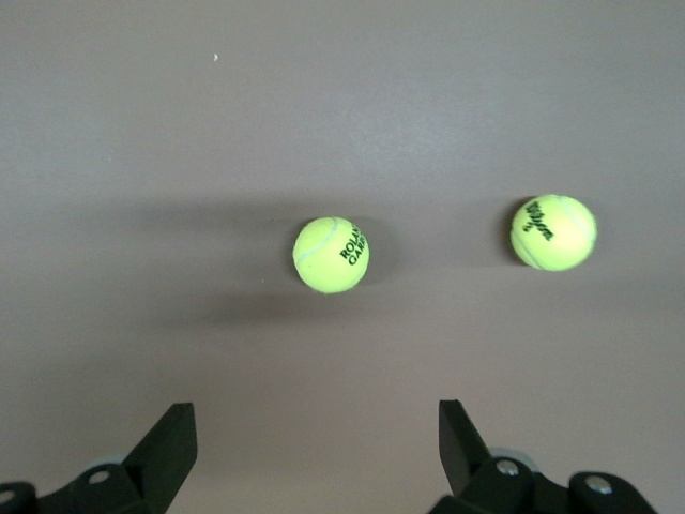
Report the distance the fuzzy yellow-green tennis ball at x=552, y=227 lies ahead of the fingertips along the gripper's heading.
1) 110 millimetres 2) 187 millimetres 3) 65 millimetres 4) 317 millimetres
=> 2
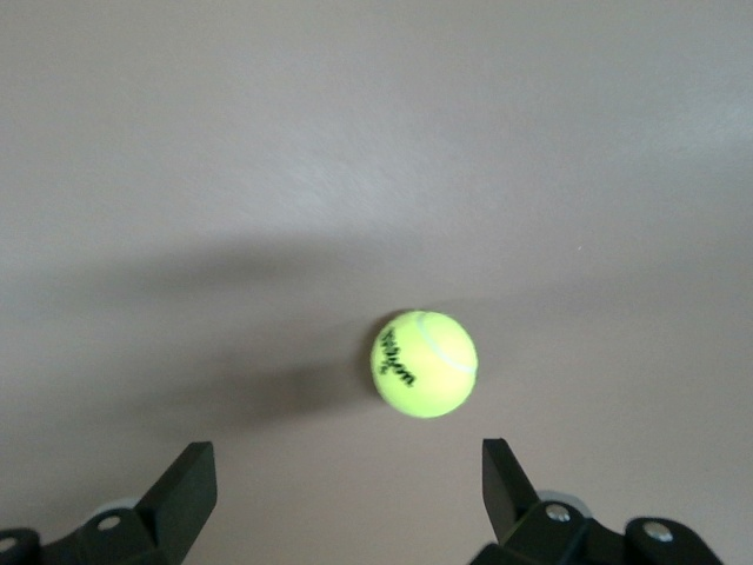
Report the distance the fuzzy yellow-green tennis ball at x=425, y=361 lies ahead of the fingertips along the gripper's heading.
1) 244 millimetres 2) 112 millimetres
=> 2
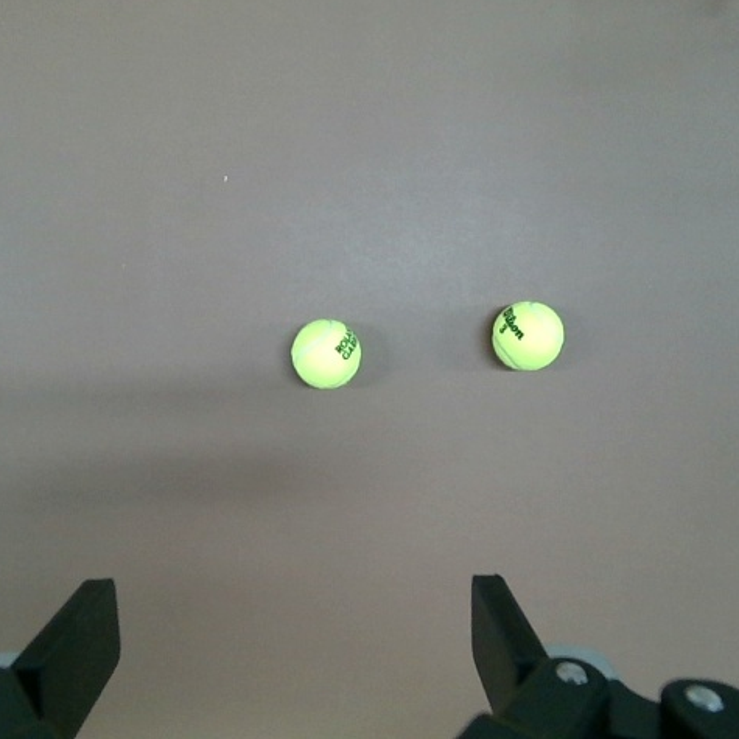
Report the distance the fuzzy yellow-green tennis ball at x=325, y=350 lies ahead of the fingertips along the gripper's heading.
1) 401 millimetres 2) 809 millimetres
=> 1
